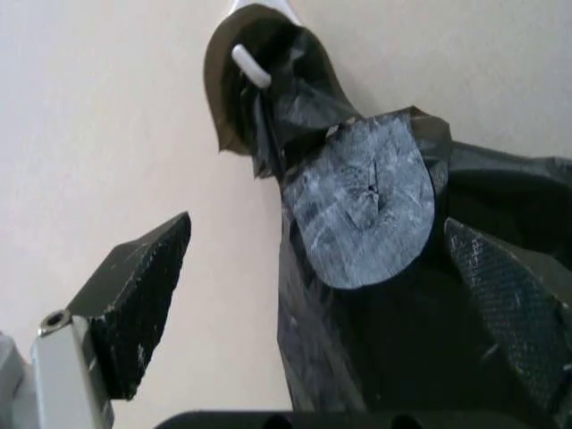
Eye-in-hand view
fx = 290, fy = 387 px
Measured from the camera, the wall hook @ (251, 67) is 6in away.
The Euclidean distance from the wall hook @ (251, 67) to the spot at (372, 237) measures 4in.
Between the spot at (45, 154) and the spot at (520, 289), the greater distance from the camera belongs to the spot at (45, 154).
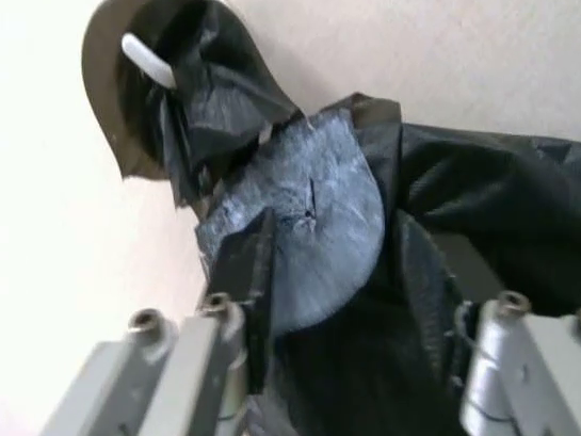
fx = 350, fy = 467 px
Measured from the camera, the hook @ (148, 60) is 5in away.
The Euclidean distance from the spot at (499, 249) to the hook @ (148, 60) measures 6in.
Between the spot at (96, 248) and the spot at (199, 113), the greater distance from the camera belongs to the spot at (96, 248).
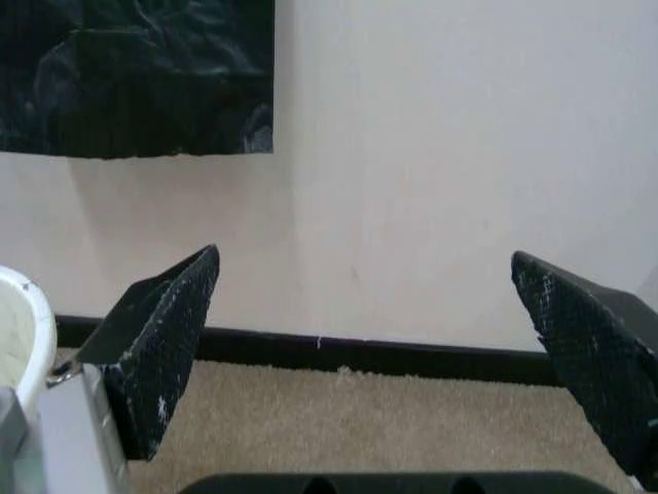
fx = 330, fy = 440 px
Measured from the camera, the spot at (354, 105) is 16in away.
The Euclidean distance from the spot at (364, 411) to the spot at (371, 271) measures 6in.
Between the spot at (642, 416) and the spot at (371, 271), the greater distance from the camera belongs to the spot at (371, 271).
